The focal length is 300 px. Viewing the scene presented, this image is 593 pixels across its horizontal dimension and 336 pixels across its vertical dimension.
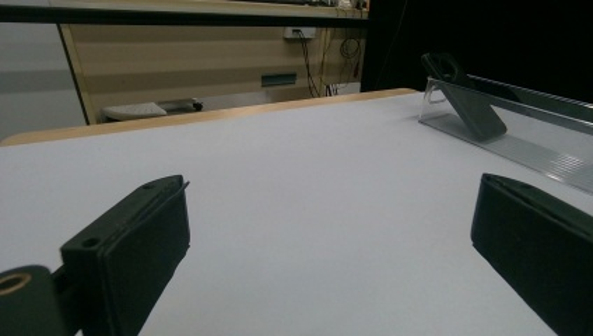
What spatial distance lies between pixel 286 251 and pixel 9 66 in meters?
1.361

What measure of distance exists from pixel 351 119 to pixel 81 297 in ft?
1.529

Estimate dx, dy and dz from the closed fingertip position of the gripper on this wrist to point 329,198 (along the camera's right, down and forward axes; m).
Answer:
(0.022, 0.022, 0.185)

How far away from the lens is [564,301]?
67mm

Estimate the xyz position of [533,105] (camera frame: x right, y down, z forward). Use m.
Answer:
(0.332, -0.088, 0.424)

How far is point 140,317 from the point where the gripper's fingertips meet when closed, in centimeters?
6.9

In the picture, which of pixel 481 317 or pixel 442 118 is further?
pixel 442 118

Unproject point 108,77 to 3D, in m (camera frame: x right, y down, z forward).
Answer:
(-0.784, -0.375, 1.250)

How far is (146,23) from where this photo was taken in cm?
95.6

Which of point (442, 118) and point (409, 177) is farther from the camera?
point (442, 118)

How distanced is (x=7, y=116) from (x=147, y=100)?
1.580 ft

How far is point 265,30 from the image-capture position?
1.477m

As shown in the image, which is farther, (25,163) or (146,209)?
(25,163)

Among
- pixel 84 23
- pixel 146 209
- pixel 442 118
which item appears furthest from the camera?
pixel 84 23

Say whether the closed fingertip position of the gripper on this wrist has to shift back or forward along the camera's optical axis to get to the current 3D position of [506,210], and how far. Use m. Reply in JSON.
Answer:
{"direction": "back", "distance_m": 0.032}

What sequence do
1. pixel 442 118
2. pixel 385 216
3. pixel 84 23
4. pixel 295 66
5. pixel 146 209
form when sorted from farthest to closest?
pixel 295 66 > pixel 84 23 > pixel 442 118 > pixel 385 216 > pixel 146 209

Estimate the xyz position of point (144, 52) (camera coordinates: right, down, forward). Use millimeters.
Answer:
(-644, -488, 1272)

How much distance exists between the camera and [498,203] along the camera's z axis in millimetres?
85

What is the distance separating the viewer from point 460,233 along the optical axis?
263 mm

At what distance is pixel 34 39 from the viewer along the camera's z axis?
1.061 metres

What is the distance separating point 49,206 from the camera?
0.843 ft

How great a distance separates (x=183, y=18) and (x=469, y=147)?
964 millimetres

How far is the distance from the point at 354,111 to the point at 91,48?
1.166 meters

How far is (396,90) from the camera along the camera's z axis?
2.376 feet

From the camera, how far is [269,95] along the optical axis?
5.500ft

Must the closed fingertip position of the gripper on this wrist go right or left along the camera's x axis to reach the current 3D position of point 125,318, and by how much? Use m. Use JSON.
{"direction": "left", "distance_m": 0.045}

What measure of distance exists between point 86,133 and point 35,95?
39.34 inches
